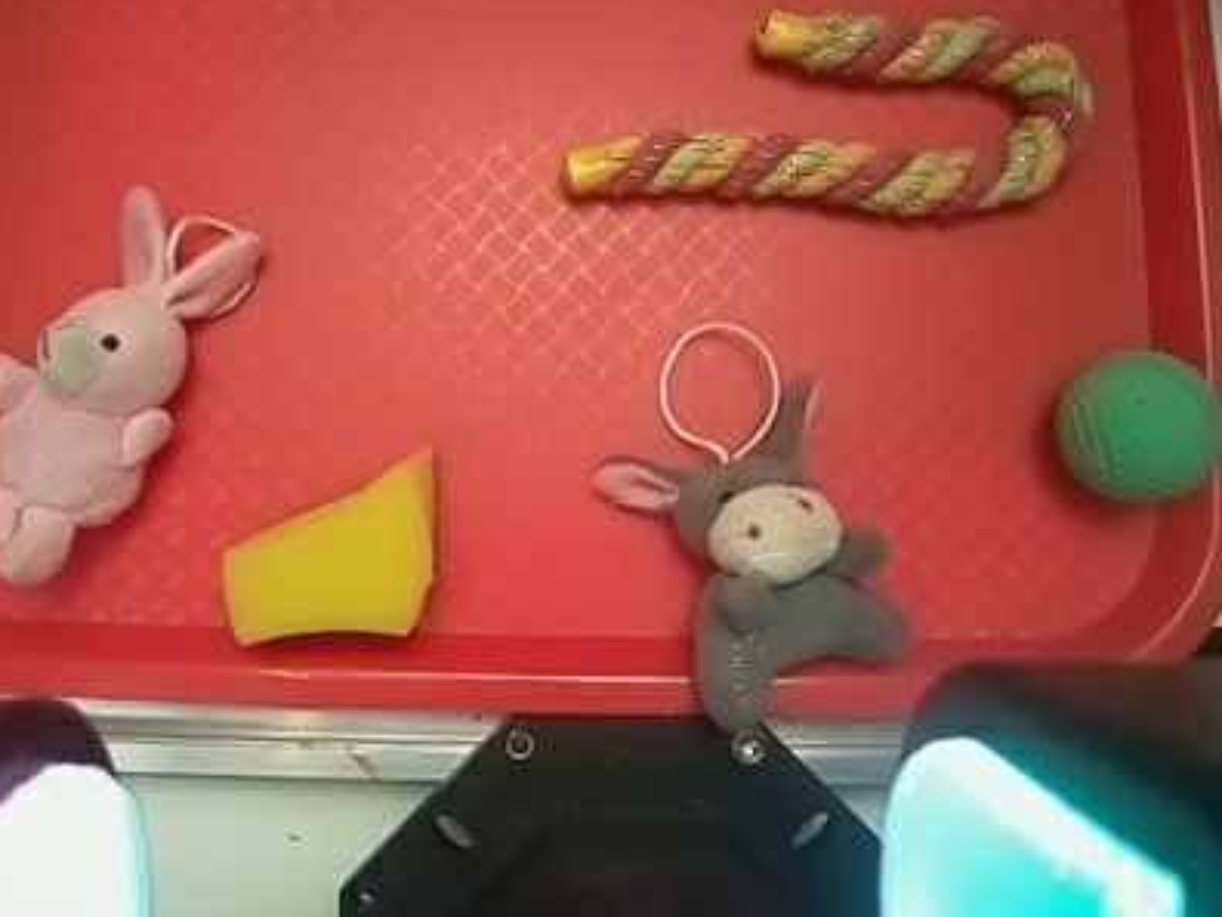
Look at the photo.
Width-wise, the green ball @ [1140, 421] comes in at 3.9 cm.
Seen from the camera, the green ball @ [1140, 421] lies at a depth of 25.0 cm.
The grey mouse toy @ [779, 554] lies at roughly 24.3 cm from the camera.
